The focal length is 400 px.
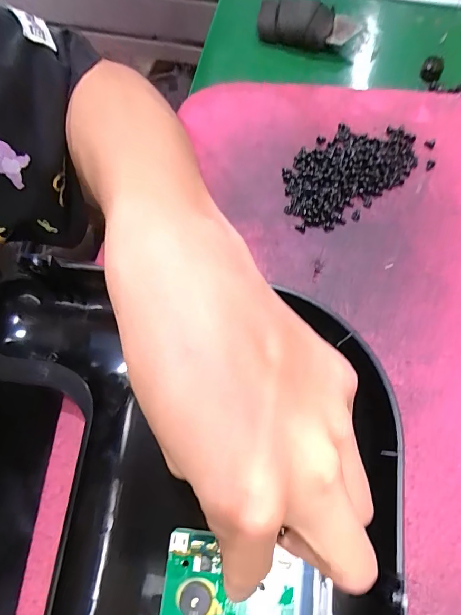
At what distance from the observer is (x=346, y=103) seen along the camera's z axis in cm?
28.9

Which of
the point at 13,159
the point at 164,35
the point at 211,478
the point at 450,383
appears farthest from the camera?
the point at 164,35

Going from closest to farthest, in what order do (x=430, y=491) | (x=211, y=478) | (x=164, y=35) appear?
(x=211, y=478)
(x=430, y=491)
(x=164, y=35)

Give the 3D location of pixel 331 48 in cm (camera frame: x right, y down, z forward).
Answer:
(7.4, -18.3, 31.8)

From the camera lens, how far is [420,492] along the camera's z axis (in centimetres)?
19.1

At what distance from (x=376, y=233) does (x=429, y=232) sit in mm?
31

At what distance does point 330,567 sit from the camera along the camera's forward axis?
12.6cm

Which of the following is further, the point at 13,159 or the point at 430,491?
the point at 13,159

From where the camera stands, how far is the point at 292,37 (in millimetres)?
320

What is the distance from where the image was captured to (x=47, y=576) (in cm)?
18.2

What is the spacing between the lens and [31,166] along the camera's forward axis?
0.803 feet

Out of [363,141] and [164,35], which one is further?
[164,35]

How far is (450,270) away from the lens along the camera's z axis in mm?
237

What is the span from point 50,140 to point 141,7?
0.801ft

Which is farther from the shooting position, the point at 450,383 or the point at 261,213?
the point at 261,213

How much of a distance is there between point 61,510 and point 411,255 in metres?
0.238

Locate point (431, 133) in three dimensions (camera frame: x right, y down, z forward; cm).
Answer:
(13.2, -11.0, 27.7)

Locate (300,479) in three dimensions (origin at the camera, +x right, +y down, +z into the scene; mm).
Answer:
(21, 52, 115)

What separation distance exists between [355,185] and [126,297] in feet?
0.588

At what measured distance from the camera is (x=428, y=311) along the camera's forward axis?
22.9cm

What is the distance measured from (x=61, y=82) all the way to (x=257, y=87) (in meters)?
0.125

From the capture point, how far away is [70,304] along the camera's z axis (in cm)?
22.3

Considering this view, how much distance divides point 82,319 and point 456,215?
0.755 ft
